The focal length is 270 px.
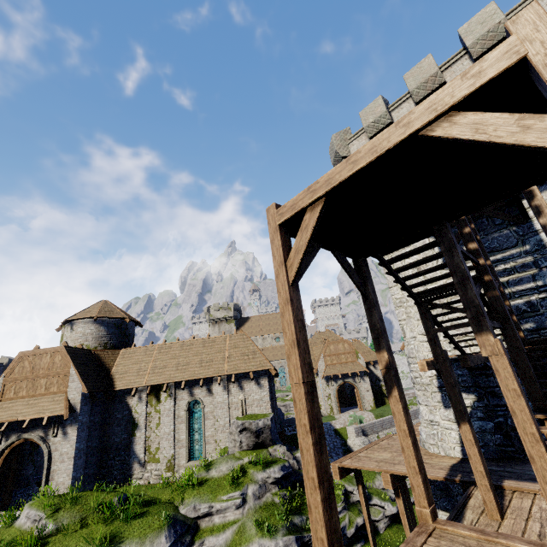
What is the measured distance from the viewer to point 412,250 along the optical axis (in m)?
6.76

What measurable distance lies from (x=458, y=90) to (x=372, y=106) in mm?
14200

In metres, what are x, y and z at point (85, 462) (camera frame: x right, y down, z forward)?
(-11.93, 12.04, 17.39)

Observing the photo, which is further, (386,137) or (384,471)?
(384,471)

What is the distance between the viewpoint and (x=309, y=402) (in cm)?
408

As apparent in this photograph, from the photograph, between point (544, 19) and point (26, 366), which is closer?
point (544, 19)

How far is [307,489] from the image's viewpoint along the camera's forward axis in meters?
3.76

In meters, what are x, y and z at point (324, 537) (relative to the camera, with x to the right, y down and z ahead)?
(0.65, 3.35, 3.47)

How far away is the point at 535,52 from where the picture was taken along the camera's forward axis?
8.72 ft

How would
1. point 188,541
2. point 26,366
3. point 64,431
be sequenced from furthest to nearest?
point 26,366 → point 64,431 → point 188,541

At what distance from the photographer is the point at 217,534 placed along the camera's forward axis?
11594mm

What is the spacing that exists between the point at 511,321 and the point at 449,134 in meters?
5.65

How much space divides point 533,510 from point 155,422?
2027 cm

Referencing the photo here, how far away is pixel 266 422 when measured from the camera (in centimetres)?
1639

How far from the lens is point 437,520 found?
5.17 meters

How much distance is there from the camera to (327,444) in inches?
1021

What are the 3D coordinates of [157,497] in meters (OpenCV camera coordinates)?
(-5.29, 10.21, 12.50)

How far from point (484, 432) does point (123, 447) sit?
69.7ft

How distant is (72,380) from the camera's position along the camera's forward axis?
1788 centimetres

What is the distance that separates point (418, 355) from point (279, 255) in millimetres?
9961

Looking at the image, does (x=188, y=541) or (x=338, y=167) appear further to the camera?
(x=188, y=541)

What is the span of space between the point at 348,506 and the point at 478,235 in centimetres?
1631

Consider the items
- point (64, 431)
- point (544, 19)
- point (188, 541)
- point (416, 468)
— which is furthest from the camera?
point (64, 431)
